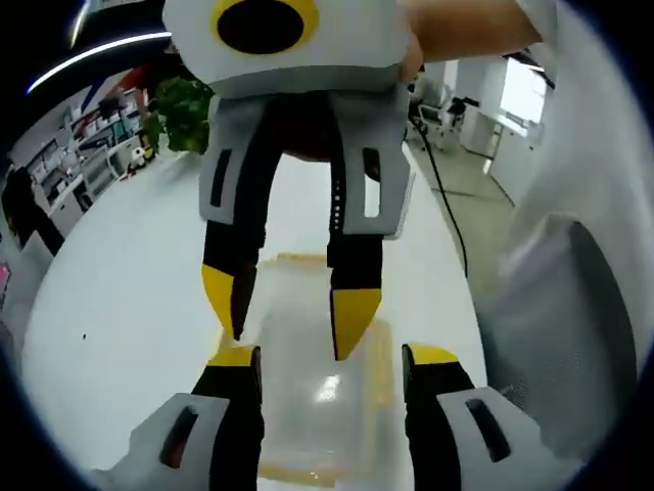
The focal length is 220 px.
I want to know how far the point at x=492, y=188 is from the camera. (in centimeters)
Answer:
around 210.5 centimeters
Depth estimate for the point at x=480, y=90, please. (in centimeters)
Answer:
around 233.5 centimeters
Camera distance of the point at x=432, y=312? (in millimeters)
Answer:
around 227 millimeters
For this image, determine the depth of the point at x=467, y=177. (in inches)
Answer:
around 87.8 inches
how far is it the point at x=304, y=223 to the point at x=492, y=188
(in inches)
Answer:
around 109.6 inches
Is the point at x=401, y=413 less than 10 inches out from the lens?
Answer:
yep
